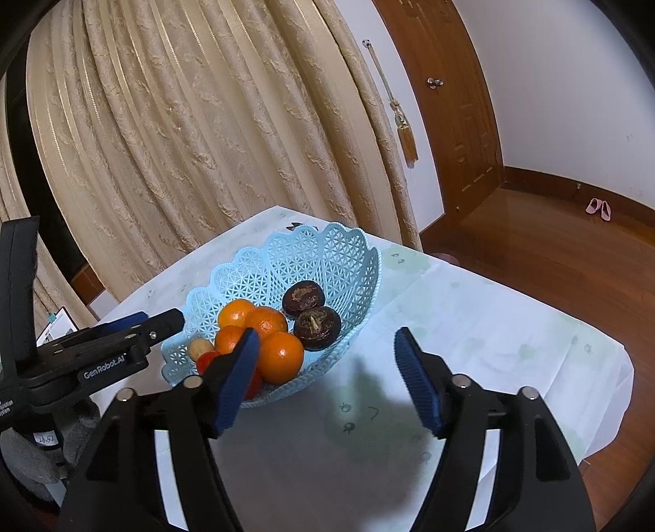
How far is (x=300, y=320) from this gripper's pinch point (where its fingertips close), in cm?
7.7

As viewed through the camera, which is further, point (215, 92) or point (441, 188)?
point (441, 188)

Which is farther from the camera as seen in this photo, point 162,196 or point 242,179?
point 242,179

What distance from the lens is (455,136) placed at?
131.9cm

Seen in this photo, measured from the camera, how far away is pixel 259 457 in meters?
0.136

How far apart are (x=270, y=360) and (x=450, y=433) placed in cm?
14.4

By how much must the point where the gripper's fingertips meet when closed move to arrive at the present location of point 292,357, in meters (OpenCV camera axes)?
(-0.024, 0.029, 0.044)

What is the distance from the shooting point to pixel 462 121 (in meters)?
1.311

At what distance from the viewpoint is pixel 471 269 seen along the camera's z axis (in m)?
1.225

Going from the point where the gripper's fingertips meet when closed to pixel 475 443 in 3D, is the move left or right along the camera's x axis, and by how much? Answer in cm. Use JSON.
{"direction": "right", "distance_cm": 3.8}

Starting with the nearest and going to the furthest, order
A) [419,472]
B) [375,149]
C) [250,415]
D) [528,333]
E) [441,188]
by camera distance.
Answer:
[419,472], [528,333], [250,415], [375,149], [441,188]

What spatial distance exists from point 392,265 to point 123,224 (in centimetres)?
72.8

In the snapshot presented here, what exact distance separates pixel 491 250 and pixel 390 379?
1482 mm

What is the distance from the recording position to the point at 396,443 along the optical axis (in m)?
0.118

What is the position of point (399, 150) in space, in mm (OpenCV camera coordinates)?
(373, -584, 1114)

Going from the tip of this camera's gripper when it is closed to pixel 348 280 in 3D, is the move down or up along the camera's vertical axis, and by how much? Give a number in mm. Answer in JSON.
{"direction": "up", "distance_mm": 24}

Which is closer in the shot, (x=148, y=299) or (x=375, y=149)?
(x=148, y=299)

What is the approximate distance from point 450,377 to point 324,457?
10.5cm

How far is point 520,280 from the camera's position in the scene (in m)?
1.016

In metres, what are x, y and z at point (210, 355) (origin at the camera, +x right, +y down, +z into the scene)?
(-0.094, 0.072, 0.182)

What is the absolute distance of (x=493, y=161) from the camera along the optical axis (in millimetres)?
1636

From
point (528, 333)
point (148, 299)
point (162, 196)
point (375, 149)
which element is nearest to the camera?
point (528, 333)

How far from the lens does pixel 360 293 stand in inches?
8.30

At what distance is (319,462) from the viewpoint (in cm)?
12.3

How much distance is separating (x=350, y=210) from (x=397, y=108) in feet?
2.023

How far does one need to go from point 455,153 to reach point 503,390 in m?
1.676

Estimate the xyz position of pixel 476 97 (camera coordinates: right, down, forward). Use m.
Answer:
(1.155, -1.299, 1.322)
